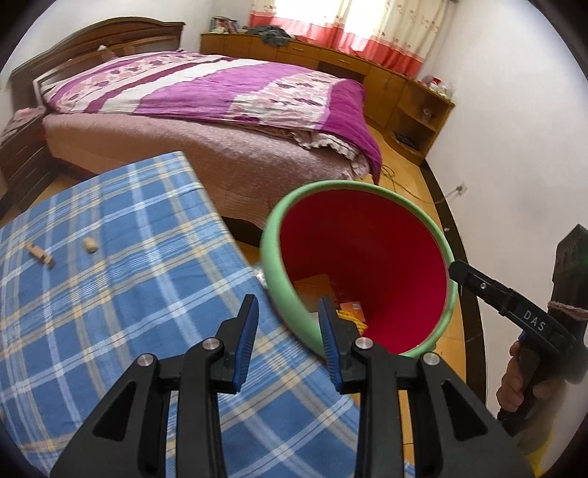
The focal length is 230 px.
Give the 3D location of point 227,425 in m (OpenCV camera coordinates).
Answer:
(-0.049, 0.139, 0.125)

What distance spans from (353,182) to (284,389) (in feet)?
0.88

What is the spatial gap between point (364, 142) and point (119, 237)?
0.60 m

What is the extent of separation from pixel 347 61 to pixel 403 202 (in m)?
2.75

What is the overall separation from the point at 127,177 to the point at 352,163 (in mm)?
541

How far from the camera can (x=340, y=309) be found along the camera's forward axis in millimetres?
400

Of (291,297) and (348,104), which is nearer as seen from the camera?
(291,297)

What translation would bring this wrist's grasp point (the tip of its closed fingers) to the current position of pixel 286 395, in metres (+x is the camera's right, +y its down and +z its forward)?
(-0.004, 0.088, 0.022)

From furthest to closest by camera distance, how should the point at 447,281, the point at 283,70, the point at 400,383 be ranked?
the point at 283,70
the point at 447,281
the point at 400,383

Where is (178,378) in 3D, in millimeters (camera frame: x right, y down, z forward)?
(-40, 48, 63)

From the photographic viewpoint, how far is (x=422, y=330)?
22.7 centimetres

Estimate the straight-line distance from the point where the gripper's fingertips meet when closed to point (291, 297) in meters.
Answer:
0.05

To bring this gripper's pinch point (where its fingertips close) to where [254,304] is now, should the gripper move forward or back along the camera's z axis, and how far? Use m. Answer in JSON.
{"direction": "back", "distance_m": 0.019}

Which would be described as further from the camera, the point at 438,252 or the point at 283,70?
the point at 283,70

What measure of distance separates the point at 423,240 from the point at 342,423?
26.0 cm

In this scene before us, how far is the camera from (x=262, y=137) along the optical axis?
596 mm

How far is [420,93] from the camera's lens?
5.560 ft

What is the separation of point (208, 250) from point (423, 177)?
7.252 feet

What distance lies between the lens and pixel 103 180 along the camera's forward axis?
0.25 m

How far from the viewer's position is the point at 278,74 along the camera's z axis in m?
1.11

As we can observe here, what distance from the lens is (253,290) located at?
20.7 centimetres

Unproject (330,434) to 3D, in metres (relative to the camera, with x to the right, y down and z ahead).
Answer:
(0.032, 0.158, 0.134)

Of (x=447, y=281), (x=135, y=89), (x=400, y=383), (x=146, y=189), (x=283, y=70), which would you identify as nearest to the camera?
(x=400, y=383)

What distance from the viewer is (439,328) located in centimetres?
19.6

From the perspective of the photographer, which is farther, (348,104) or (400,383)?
(348,104)

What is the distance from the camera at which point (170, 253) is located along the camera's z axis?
0.688 ft

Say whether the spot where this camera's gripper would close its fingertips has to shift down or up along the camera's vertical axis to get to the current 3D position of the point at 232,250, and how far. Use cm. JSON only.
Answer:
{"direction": "up", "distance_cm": 2.7}
